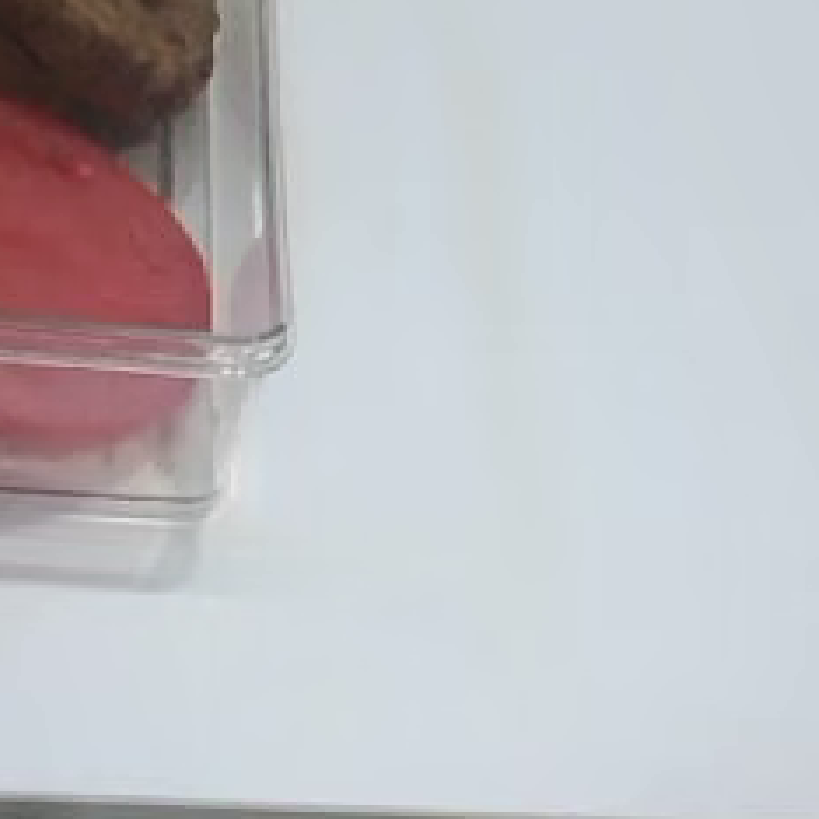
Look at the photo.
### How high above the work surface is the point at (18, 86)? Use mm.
30 mm.

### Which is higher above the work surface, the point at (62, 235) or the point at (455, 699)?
The point at (62, 235).

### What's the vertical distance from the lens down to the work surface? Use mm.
262 mm.

